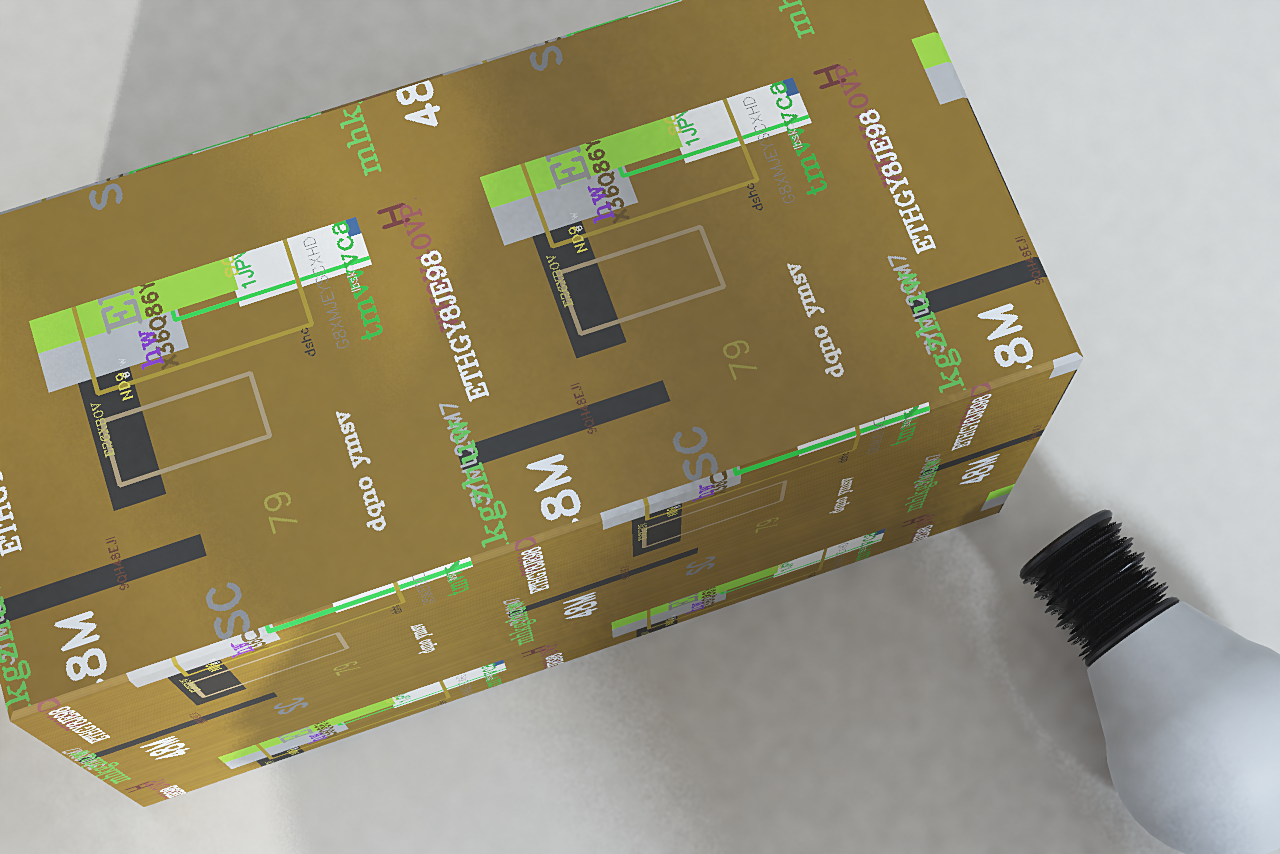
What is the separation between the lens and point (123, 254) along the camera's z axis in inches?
10.45

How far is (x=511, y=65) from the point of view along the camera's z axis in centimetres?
27.3

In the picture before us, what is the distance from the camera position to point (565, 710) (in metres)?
0.317

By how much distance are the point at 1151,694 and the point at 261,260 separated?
0.440 ft

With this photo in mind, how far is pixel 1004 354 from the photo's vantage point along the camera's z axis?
0.260 m

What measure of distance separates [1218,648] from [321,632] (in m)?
0.124

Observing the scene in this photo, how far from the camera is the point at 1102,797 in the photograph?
12.29 inches

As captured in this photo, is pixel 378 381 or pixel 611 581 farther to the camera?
pixel 611 581

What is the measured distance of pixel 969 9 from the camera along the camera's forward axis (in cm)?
35.4

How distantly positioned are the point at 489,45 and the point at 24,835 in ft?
0.481

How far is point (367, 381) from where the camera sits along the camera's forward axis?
0.852 feet

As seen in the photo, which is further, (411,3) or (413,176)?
(411,3)

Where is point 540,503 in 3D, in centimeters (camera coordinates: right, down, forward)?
(-1.2, 0.9, 25.5)

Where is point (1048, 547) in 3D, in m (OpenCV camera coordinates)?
(0.058, 0.017, 0.301)

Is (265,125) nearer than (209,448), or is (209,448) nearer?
(209,448)

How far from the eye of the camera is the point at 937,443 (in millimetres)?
275

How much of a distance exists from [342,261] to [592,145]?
0.115 feet
